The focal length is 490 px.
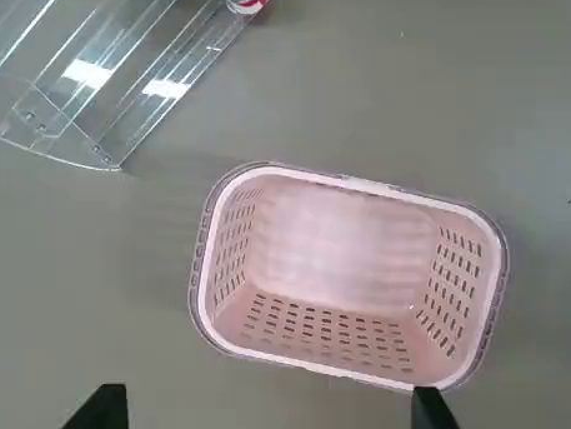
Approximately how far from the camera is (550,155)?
0.611m

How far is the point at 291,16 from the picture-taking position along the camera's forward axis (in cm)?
61.3

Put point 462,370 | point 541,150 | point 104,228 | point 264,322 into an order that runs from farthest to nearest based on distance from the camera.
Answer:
1. point 104,228
2. point 541,150
3. point 264,322
4. point 462,370

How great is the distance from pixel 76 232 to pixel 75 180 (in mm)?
70

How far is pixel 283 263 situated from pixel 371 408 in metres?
0.243

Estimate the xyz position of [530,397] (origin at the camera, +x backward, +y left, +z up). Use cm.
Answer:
(-64.9, -34.0, -25.3)

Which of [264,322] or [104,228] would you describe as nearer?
[264,322]

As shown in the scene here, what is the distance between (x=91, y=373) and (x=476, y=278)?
537 mm

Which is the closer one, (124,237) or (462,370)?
(462,370)

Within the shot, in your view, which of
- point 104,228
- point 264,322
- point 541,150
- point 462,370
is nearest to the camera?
point 462,370

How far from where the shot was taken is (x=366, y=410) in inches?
26.25

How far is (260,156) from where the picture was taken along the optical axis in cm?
63.6

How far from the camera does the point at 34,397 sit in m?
0.697

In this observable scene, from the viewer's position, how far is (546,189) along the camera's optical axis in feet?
2.020

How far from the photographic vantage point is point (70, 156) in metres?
0.649

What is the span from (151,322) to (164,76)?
0.329 meters

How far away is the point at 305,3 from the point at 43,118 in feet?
1.212

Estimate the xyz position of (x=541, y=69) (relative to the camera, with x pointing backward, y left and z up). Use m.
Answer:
(-0.600, -0.319, 0.180)

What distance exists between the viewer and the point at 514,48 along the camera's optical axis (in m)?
0.599

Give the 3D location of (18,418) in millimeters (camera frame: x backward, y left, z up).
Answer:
(-703, 392, -299)

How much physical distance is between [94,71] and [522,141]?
55.5cm

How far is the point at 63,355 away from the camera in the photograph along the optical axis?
2.253 ft
